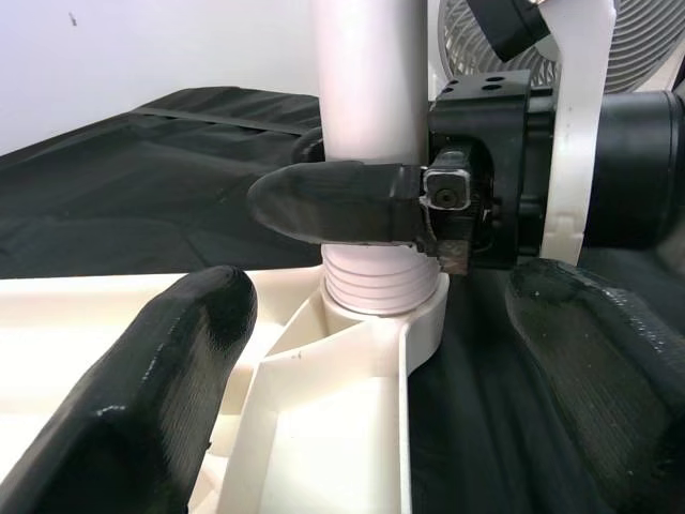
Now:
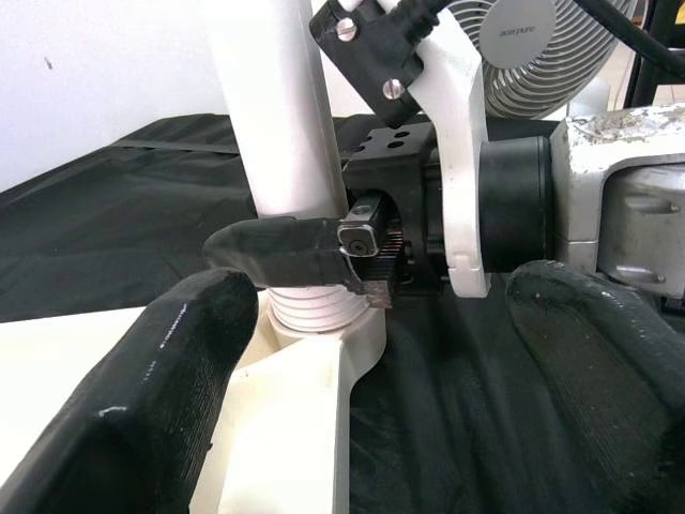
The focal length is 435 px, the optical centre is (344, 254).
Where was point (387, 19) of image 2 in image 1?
out of view
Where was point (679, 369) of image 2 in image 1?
on the gripper
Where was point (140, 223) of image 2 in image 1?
[158, 193]
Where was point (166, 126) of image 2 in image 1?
[189, 97]
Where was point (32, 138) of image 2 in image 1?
[50, 96]
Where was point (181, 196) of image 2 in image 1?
[202, 168]
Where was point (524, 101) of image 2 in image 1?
hidden
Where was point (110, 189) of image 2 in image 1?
[128, 155]
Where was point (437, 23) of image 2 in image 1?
out of view
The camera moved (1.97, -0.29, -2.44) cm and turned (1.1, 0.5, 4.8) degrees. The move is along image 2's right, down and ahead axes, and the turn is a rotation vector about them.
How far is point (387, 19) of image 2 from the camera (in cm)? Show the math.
Match in image 1: out of view, so can't triangulate
Depth by eye ≈ 10.4 cm
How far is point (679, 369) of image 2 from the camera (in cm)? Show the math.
Match in image 1: it moves with the camera, so can't triangulate
Depth by eye ≈ 5.8 cm
